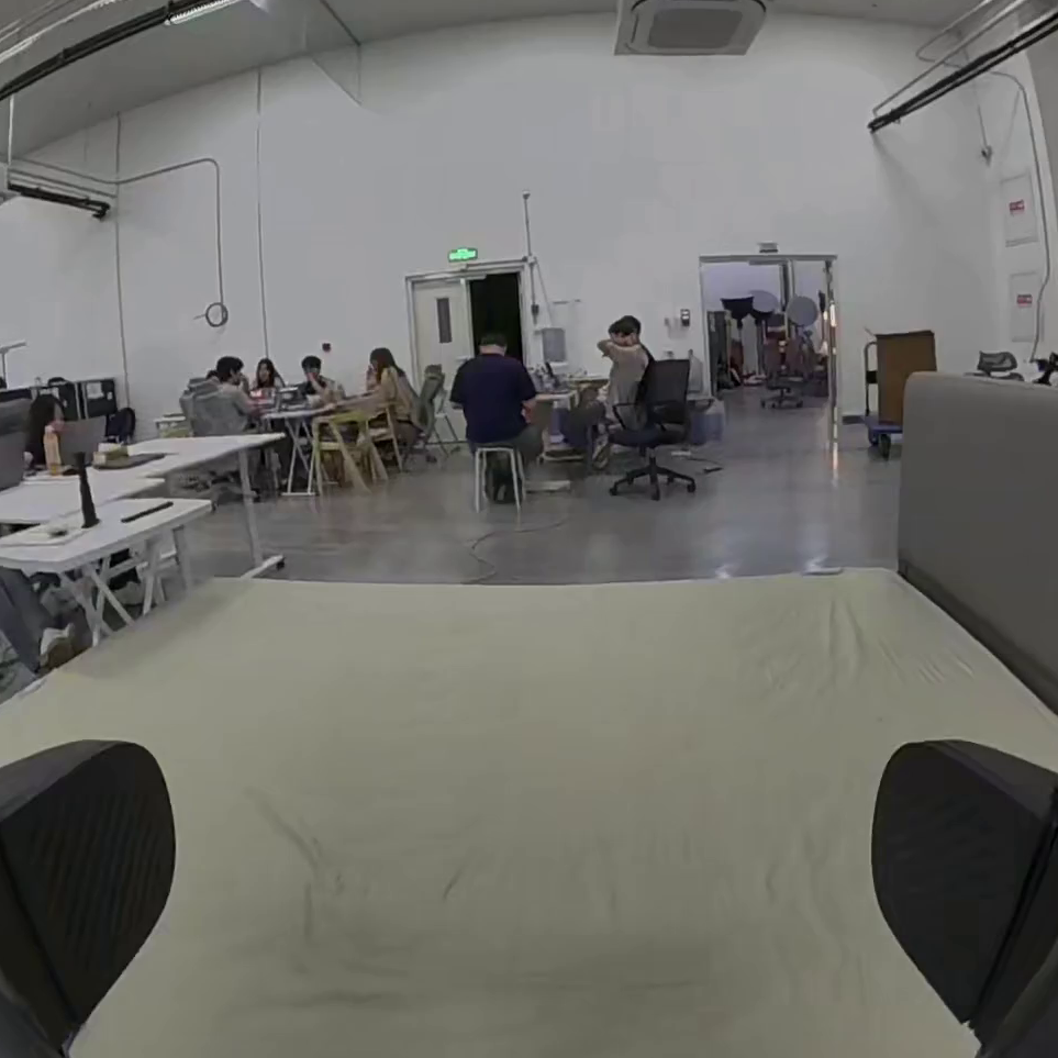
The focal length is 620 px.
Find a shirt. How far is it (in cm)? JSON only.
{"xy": [496, 387], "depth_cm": 408.8}
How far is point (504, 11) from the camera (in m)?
6.51
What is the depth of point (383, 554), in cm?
359.7
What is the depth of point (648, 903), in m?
0.57
